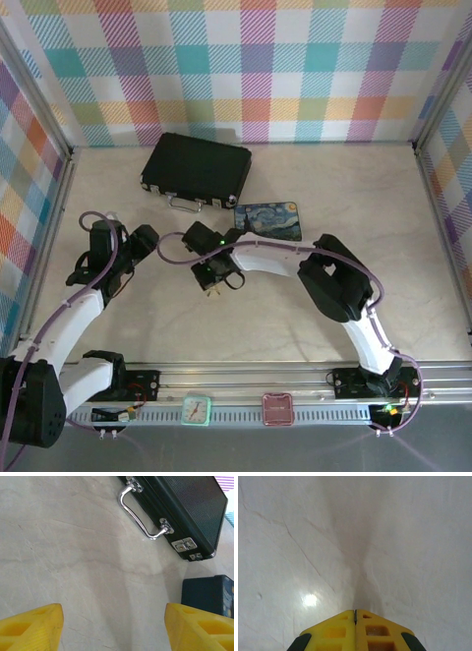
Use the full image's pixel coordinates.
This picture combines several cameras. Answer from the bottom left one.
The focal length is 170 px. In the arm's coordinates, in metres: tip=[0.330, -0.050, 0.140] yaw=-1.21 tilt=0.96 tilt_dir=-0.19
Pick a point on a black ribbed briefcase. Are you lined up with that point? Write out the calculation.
Black ribbed briefcase: pixel (178, 494)
Where the gripper would land if it went straight down: (48, 609)
Gap right in the image ≈ 0.169 m
Gap up in the image ≈ 0.179 m
Image right, in the arm's axes = (cos(yaw), sin(yaw)) = (cos(-1.21), sin(-1.21)) = (0.353, -0.936)
Image up, in the arm's axes = (-sin(yaw), cos(yaw)) = (0.936, 0.353)
Move = gap right × image right + gap up × image up = 0.169 × (0.353, -0.936) + 0.179 × (0.936, 0.353) = (0.227, -0.095) m
New position = tip + move = (0.330, -0.050) + (0.227, -0.095) = (0.557, -0.145) m
Length of the move = √(0.227² + (-0.095)²) = 0.246 m
Lined up (within 0.02 m)? 0.246 ≥ 0.02, so no
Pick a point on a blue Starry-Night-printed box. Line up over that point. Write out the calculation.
Blue Starry-Night-printed box: pixel (217, 595)
Where the gripper would land if it went straight down: (48, 609)
Gap right in the image ≈ 0.244 m
Gap up in the image ≈ 0.016 m
Image right, in the arm's axes = (cos(yaw), sin(yaw)) = (cos(-1.21), sin(-1.21)) = (0.353, -0.936)
Image up, in the arm's axes = (-sin(yaw), cos(yaw)) = (0.936, 0.353)
Move = gap right × image right + gap up × image up = 0.244 × (0.353, -0.936) + 0.016 × (0.936, 0.353) = (0.101, -0.223) m
New position = tip + move = (0.330, -0.050) + (0.101, -0.223) = (0.431, -0.273) m
Length of the move = √(0.101² + (-0.223)²) = 0.245 m
Lined up to begin with (within 0.02 m)? 0.245 ≥ 0.02, so no
